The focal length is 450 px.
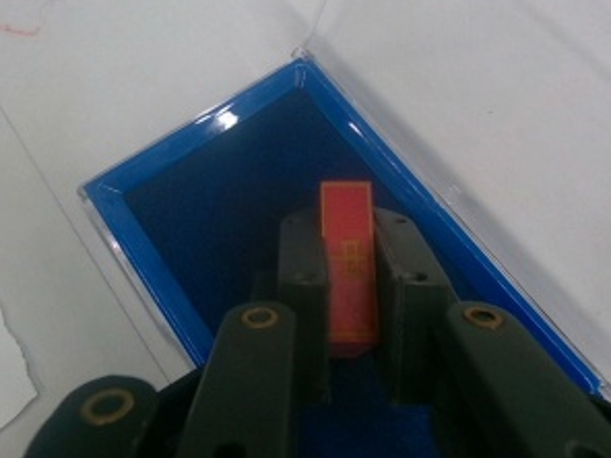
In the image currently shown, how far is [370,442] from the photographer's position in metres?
0.11

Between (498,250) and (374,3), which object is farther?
(374,3)

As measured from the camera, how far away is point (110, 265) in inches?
5.54

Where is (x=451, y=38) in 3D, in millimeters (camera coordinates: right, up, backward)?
(57, 75, -174)

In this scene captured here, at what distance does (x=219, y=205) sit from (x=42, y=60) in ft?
0.32

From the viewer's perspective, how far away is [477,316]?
0.07m

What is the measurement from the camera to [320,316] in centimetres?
7.8

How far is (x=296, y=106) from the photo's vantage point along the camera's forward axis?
0.14 m

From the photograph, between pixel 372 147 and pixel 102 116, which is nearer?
pixel 372 147

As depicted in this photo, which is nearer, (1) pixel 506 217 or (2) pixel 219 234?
(2) pixel 219 234

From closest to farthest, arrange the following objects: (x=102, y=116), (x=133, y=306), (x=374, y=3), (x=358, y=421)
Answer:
(x=358, y=421), (x=133, y=306), (x=102, y=116), (x=374, y=3)

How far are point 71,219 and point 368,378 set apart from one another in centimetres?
10.6

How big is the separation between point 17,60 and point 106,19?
3.6cm

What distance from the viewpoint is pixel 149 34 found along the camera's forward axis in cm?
17.0

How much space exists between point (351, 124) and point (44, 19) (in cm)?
13.0

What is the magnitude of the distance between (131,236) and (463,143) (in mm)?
115

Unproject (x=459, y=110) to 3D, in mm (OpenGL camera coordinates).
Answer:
(56, 43, -163)

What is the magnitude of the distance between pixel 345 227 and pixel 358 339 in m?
0.02

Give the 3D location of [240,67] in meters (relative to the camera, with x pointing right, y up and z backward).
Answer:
(-0.024, 0.061, -0.167)

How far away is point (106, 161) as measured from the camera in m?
0.15

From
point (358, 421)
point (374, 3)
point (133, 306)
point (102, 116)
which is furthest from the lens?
point (374, 3)

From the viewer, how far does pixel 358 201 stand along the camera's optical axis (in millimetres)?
97

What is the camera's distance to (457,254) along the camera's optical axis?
128mm
